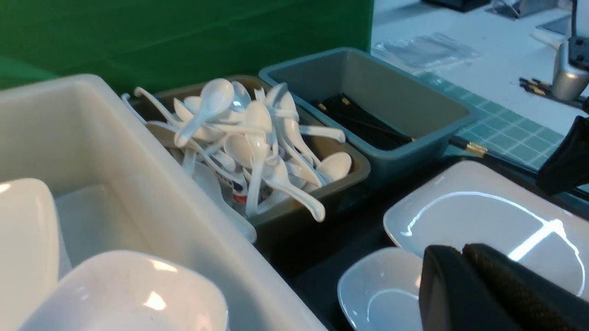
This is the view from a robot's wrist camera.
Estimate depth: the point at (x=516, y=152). The point at (x=516, y=152) is at a depth of 732 millimetres.
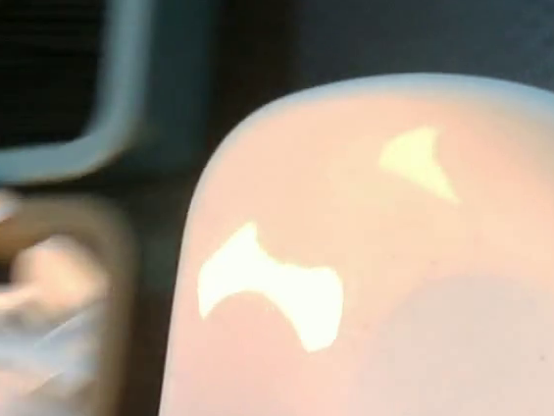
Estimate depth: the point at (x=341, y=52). The point at (x=341, y=52) is at a depth of 418 millimetres.
